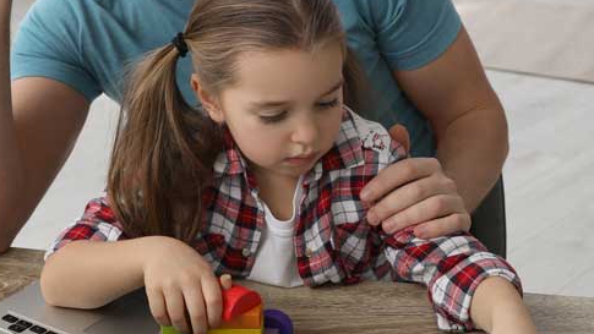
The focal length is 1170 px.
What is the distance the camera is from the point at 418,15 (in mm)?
1384

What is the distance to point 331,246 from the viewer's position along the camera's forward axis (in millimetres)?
1124

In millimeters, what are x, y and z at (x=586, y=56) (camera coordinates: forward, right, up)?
(3454, 867, 330)

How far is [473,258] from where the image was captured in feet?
3.40

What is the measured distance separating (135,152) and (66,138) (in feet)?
0.92

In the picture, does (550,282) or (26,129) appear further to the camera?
(550,282)

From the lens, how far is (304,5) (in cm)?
111

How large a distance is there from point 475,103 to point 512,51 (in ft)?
7.02

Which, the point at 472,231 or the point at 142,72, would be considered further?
the point at 472,231

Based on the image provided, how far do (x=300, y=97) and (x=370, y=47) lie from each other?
1.09 feet

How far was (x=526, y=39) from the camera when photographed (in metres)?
3.60

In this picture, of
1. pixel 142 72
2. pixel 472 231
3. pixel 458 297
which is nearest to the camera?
pixel 458 297

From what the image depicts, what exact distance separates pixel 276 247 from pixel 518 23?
274 cm

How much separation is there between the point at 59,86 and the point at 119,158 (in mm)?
278

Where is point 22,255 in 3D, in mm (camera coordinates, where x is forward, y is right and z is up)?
(1219, -272, -87)

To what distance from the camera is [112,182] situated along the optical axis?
1.14 metres

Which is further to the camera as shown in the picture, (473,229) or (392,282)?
(473,229)

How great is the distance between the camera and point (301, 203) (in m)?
1.13

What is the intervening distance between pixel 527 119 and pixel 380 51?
1752mm

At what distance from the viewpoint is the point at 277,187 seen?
1170mm

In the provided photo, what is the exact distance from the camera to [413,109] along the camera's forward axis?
146 cm

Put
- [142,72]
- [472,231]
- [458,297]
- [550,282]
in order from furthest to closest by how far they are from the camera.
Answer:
1. [550,282]
2. [472,231]
3. [142,72]
4. [458,297]

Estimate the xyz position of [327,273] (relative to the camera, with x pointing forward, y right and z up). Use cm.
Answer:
(111, 3, -10)
